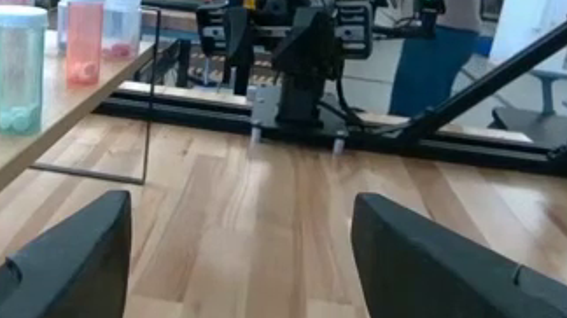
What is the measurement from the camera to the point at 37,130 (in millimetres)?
280

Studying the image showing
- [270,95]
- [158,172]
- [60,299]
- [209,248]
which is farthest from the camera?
[270,95]

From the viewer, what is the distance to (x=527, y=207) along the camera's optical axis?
0.681 metres

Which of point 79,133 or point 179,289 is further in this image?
point 79,133

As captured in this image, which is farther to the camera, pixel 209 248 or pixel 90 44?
pixel 209 248

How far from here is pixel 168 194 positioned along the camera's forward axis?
0.567 m

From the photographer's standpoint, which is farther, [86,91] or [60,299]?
[86,91]

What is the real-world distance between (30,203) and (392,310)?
0.477 m

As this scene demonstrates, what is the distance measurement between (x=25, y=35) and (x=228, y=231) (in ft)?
0.991

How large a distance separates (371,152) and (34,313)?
0.730m

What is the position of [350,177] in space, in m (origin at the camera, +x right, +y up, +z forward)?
(0.075, -0.020, 0.683)

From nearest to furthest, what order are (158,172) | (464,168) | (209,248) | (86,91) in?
(86,91), (209,248), (158,172), (464,168)

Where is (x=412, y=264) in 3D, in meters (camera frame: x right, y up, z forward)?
(0.019, -0.016, 0.089)

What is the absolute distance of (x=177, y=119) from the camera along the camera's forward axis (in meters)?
0.763

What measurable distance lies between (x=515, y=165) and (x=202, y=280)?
507 millimetres

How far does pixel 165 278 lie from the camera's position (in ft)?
1.418

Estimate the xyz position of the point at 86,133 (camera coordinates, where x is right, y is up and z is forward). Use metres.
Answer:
(-0.248, 0.031, 0.686)

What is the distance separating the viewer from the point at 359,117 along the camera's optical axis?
0.789 meters

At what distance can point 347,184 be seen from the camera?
26.15 inches

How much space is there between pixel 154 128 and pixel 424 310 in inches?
26.85

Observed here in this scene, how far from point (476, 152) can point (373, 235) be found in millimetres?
718

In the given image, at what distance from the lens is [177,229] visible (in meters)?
0.503

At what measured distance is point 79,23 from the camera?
36.0 cm
